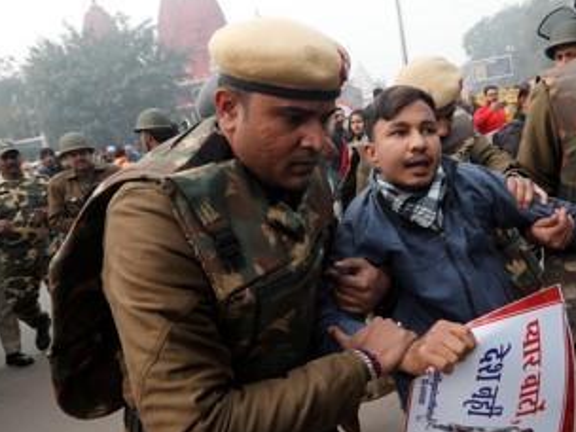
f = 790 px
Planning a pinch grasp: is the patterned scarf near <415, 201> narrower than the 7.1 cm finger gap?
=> no
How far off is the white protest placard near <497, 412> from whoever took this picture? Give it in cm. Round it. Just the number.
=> 163
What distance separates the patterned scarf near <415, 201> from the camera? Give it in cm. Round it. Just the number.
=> 181
